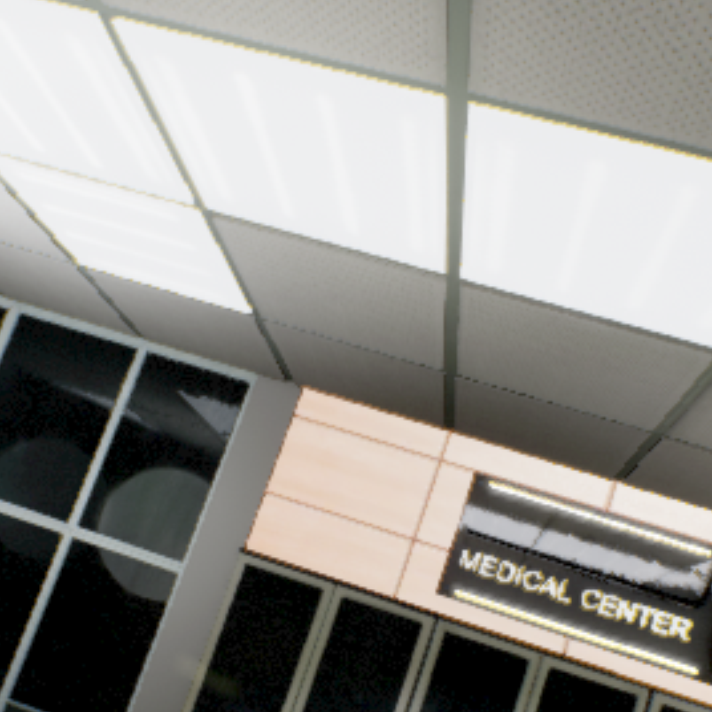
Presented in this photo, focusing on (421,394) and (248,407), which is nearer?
(421,394)

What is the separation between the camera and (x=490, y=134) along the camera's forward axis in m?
2.38

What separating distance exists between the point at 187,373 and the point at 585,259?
3212mm

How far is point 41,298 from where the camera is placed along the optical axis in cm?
539

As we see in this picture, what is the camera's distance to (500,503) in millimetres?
4823

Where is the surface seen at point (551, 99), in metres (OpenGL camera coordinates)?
(0.47, 0.59, -2.18)

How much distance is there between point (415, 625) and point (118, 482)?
213 centimetres

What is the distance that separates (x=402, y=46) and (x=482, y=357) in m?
1.82

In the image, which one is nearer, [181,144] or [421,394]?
[181,144]

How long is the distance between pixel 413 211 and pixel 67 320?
3.40m

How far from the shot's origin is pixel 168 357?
5.44m

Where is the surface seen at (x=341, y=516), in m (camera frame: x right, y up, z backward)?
(-0.08, -0.97, -4.94)

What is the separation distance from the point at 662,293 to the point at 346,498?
2.63 m

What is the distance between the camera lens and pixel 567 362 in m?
3.54

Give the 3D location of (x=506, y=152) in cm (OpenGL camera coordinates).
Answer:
(40, 52, -242)

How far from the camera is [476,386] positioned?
13.7 ft

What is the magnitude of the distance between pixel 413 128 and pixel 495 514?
2.86 m

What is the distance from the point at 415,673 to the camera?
4.05 meters

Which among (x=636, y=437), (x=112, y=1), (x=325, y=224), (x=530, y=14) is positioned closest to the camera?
(x=530, y=14)

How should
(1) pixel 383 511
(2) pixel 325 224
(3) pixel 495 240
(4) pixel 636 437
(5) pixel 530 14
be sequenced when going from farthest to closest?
1. (1) pixel 383 511
2. (4) pixel 636 437
3. (2) pixel 325 224
4. (3) pixel 495 240
5. (5) pixel 530 14

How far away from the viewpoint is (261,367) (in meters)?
5.14

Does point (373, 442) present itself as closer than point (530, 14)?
No

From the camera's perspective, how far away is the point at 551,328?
3296mm
